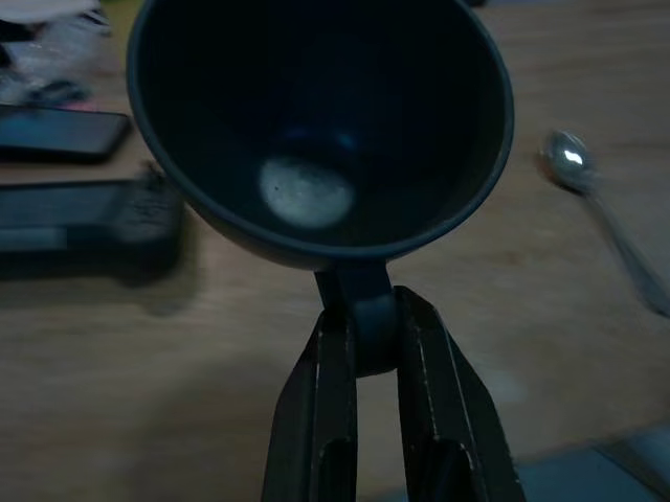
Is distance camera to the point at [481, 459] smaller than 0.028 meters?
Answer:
No
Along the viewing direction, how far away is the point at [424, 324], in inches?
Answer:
About 3.4 inches
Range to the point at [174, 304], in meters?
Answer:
About 0.256 meters
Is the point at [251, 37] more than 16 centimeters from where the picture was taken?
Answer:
No
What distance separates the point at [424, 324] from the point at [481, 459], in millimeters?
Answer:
About 29 millimeters
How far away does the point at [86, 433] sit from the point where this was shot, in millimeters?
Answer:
About 204 millimeters
